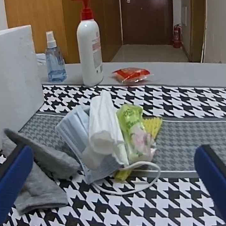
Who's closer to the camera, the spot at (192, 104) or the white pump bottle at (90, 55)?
the spot at (192, 104)
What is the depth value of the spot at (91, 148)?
18.5 cm
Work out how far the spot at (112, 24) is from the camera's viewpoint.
298.2 cm
